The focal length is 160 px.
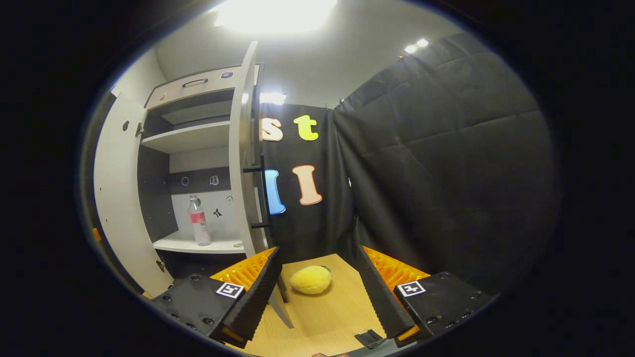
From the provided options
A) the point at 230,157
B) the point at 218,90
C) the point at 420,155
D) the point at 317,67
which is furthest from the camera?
the point at 317,67

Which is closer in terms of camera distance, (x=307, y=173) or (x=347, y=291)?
(x=347, y=291)

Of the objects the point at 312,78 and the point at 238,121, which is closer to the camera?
the point at 238,121

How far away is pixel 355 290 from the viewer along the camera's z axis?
53.2 cm

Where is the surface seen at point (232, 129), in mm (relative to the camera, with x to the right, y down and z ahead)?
(-112, -79, 176)

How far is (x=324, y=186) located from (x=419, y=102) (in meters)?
0.90

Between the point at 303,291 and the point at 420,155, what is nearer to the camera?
the point at 303,291

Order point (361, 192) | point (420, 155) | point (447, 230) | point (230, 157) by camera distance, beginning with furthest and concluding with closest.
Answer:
point (361, 192)
point (420, 155)
point (447, 230)
point (230, 157)

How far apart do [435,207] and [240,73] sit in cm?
85.0

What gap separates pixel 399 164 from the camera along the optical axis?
77.0 cm

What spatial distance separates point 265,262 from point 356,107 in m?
1.25

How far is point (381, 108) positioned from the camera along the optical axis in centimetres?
84.0

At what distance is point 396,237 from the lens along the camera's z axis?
31.45 inches

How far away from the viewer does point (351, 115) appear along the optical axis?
1137 millimetres

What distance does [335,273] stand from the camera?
0.71 meters

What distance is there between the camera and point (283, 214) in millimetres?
947

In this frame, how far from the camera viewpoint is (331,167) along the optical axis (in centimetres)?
124.0

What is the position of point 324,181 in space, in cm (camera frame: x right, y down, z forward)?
(4.6, -0.8, 119.1)

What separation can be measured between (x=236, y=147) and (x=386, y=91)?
997 mm

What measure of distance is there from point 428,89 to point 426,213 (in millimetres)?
710

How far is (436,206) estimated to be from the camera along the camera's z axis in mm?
573

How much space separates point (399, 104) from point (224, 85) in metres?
0.85

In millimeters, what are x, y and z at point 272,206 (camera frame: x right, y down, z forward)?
(-261, 157, 864)
